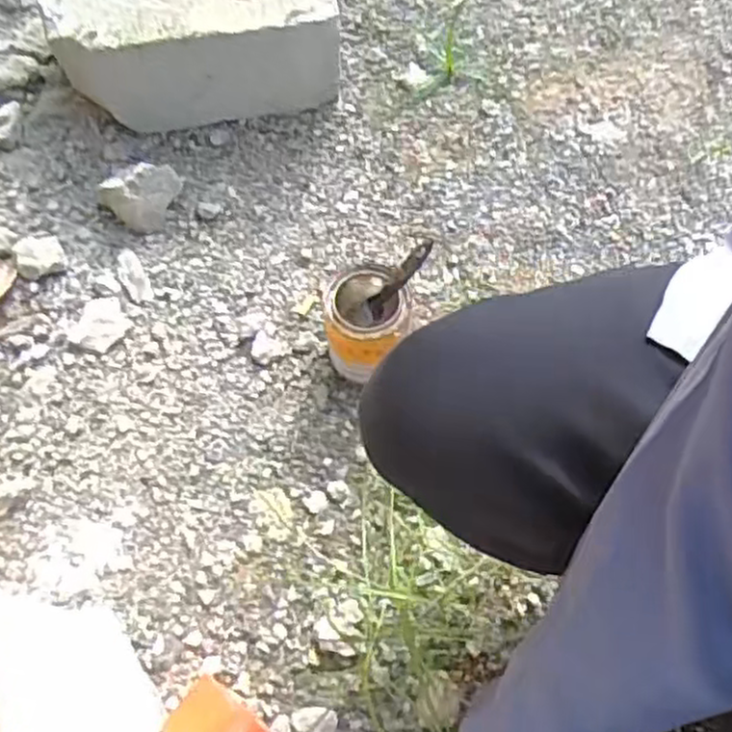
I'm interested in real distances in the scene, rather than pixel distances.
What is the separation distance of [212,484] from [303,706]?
0.700 feet

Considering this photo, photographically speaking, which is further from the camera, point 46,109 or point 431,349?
point 46,109

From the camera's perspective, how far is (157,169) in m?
0.79

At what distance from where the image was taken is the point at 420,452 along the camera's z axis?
42.5 centimetres

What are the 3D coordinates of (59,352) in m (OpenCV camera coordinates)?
(-0.299, -0.013, 0.749)

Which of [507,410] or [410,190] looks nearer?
[507,410]

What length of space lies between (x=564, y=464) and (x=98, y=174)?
2.135 ft

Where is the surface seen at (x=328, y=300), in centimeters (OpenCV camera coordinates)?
(-3.3, -6.0, 69.3)

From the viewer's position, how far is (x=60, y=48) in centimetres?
74.7

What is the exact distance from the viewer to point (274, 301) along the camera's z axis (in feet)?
2.59

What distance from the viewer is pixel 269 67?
31.11 inches

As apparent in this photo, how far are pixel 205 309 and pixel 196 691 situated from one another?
0.37m

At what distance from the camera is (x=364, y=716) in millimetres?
646

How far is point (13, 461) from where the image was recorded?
27.78 inches

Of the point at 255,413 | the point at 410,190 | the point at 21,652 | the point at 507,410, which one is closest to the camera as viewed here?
the point at 507,410

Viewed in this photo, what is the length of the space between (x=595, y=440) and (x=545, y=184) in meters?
0.52

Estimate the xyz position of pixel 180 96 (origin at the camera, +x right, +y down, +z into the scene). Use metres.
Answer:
(-0.194, -0.282, 0.802)

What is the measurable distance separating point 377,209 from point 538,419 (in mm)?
479

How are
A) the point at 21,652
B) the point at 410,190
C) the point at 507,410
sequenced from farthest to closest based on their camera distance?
the point at 410,190
the point at 21,652
the point at 507,410

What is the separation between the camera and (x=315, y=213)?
32.73 inches

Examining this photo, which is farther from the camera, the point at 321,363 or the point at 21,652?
the point at 321,363

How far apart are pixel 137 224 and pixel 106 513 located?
0.31m

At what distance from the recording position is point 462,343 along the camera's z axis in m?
0.44
